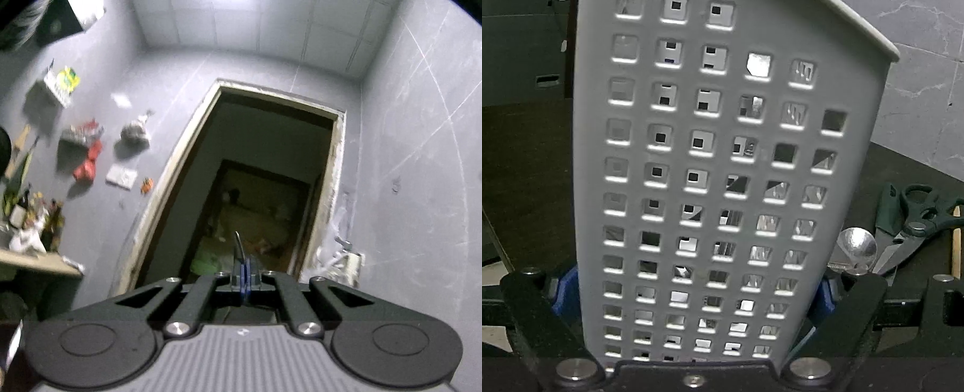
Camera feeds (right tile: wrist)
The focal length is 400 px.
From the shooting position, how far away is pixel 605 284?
10.9cm

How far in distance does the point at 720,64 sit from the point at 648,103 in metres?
0.018

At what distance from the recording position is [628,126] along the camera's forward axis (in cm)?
8.7

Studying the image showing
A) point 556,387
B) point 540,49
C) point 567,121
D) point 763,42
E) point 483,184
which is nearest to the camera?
point 556,387

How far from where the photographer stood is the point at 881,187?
39.0 centimetres

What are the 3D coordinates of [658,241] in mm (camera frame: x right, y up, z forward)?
(-16, -12, 101)

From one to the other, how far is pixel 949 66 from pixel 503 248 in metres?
0.507

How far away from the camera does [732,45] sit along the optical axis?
0.257ft

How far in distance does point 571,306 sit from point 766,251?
5.7 centimetres

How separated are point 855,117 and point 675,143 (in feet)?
0.135

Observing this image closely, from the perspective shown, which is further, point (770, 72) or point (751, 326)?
point (751, 326)

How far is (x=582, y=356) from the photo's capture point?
0.065 m

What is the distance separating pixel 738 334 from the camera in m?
0.116

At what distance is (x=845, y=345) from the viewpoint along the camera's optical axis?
0.229 feet

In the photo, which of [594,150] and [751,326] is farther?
[751,326]

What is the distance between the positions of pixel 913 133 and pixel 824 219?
46.2cm

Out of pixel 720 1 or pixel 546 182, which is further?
pixel 546 182

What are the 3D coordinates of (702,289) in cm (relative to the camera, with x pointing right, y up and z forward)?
(-0.5, -2.6, 10.8)

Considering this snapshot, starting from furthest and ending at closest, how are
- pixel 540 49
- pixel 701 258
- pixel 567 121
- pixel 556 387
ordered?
pixel 540 49
pixel 567 121
pixel 701 258
pixel 556 387

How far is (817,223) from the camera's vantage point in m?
0.098

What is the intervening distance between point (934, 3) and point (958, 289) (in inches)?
18.63

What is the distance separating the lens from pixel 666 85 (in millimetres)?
82

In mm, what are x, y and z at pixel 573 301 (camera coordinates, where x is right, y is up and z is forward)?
(-43, -31, 108)
